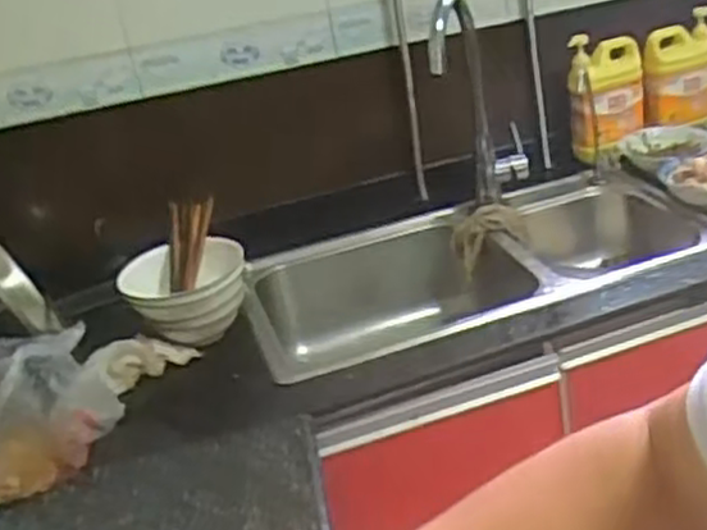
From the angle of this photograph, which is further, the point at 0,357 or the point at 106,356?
the point at 106,356

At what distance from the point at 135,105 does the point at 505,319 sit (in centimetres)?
71.2

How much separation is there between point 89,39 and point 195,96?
0.213 meters

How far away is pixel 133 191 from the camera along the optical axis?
171.1cm

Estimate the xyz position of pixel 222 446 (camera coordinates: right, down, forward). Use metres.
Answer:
(-0.159, 0.224, 1.171)

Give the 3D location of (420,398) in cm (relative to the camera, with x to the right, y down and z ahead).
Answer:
(9.2, 18.2, 125.0)

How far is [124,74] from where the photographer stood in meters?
1.553

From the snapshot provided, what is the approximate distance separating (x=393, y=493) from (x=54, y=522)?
423 mm

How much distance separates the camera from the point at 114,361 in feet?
4.376

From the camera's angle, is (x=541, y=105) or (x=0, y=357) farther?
(x=541, y=105)

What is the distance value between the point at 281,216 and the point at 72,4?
0.477 m

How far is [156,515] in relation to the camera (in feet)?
3.483

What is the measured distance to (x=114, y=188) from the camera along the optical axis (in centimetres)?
169.2

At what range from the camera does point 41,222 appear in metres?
1.697

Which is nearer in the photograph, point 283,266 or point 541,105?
point 283,266

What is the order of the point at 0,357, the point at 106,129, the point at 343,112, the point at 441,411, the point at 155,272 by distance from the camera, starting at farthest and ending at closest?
the point at 343,112, the point at 106,129, the point at 155,272, the point at 441,411, the point at 0,357

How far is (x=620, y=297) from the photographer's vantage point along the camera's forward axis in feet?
4.371

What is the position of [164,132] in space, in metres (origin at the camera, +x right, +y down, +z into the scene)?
(-0.319, -0.227, 1.639)

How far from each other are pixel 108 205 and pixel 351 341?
49.4 centimetres

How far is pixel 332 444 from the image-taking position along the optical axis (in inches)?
48.44

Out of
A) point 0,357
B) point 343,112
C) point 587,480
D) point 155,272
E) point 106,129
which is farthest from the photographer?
point 343,112

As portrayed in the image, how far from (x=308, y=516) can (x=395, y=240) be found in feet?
2.462

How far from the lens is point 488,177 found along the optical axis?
5.771 feet
